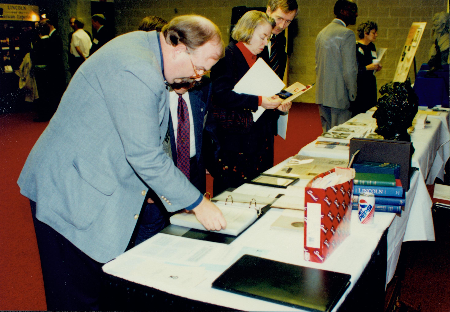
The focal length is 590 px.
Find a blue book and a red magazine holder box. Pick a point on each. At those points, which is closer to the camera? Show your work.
Blue book: at (386, 200), depth ≈ 228.9 cm
Red magazine holder box: at (326, 217), depth ≈ 184.5 cm
Depths: 184.5 < 228.9
Closer: red magazine holder box
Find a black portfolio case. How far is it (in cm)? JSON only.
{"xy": [284, 282], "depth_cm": 175.0}
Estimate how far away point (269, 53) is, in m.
3.386
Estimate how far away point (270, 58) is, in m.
3.395
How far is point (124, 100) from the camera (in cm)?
184.5
